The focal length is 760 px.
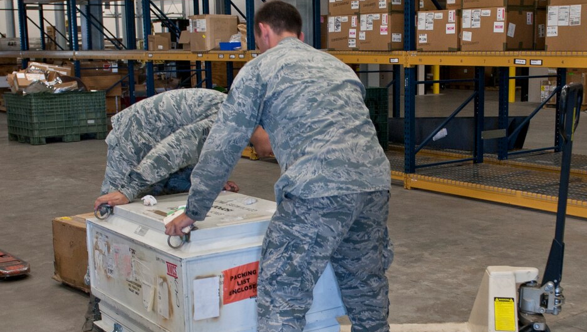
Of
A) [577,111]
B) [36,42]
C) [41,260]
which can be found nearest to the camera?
[577,111]

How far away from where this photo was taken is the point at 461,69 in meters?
24.6

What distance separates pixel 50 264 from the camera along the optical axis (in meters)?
5.77

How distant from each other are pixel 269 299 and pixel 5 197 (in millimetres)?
5831

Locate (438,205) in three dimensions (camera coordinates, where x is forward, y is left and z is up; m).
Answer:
(7.29, -1.41, -0.39)

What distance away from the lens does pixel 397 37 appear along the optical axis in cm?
846

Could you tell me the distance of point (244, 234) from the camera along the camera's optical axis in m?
3.33

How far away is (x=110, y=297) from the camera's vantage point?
3836mm

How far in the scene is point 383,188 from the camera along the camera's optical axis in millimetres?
3243

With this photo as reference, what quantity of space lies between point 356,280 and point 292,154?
2.32ft

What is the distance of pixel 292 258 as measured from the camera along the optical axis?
312 centimetres

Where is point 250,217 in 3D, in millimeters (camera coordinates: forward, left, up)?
(3439, 187, -229)

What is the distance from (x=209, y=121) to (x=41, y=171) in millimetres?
6387

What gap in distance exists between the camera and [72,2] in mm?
16342

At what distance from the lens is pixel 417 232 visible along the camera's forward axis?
247 inches

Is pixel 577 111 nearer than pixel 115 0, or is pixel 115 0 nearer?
pixel 577 111

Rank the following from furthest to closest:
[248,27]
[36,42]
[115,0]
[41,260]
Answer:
1. [36,42]
2. [115,0]
3. [248,27]
4. [41,260]

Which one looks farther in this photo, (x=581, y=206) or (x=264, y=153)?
(x=581, y=206)

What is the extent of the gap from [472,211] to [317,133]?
13.9ft

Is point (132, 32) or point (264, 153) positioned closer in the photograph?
point (264, 153)

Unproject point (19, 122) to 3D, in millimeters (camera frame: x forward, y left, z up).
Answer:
(12666, 4361, 706)

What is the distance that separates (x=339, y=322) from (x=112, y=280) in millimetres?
1247

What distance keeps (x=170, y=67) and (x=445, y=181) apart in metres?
14.1
